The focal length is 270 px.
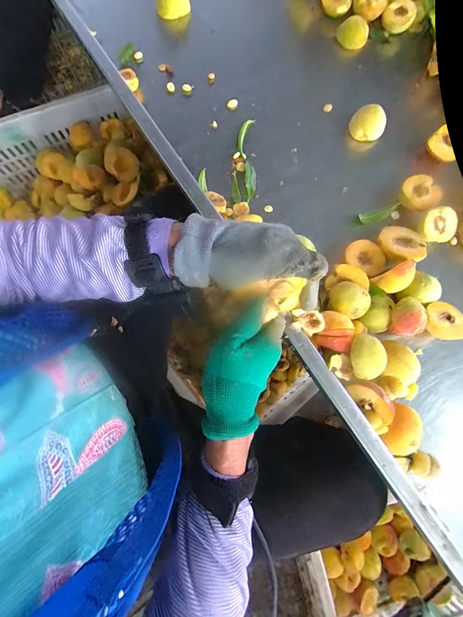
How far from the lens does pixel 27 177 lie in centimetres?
72.8

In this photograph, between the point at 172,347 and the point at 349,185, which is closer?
the point at 349,185

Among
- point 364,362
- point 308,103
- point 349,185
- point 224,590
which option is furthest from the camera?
point 308,103

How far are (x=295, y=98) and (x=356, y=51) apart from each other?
0.567 ft

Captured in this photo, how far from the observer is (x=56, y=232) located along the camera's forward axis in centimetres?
24.3

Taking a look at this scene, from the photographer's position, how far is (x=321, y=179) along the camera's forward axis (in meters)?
0.455

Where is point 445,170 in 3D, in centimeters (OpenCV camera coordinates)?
(36.1, -23.3, 46.1)

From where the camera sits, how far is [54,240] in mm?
242

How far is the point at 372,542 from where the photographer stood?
643 mm

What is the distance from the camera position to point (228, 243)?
0.235m

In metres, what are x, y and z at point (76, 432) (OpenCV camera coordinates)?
(-0.114, 0.092, 0.202)

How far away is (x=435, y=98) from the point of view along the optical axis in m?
0.525

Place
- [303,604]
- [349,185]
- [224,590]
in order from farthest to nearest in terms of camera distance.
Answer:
[303,604]
[349,185]
[224,590]

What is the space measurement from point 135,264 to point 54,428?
14.4 cm

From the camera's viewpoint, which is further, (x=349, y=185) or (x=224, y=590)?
(x=349, y=185)

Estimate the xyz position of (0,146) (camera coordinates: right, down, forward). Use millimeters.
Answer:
(-539, -378, 636)

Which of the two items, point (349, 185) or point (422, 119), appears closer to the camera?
point (349, 185)

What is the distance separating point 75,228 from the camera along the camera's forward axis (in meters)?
0.244

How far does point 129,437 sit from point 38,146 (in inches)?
30.49

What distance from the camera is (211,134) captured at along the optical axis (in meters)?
0.469

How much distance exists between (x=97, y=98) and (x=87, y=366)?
68.6 cm

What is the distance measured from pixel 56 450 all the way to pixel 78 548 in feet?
0.195

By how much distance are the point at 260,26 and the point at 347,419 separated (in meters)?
0.751
